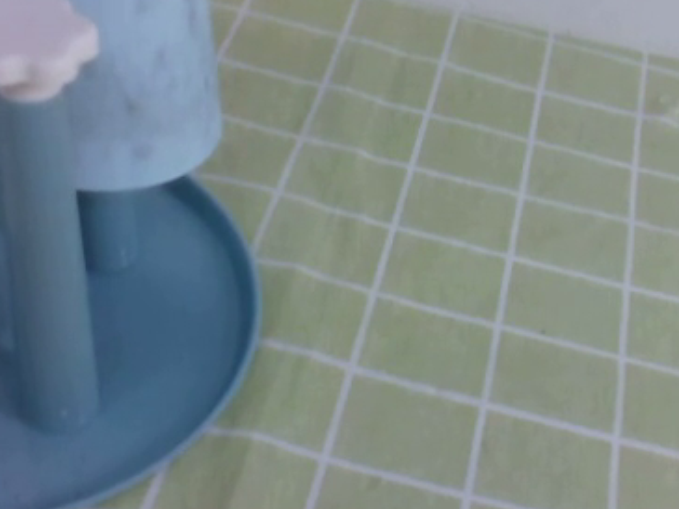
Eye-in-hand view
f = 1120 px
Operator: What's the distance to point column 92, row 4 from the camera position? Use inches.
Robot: about 12.5 in
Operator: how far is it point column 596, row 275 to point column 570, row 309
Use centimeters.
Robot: about 2.5 cm
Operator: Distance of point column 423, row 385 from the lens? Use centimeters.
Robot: about 39.5 cm
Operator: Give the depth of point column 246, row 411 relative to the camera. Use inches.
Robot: about 14.8 in
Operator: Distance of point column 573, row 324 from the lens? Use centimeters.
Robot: about 42.9 cm
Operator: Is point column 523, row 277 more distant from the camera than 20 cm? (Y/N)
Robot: Y
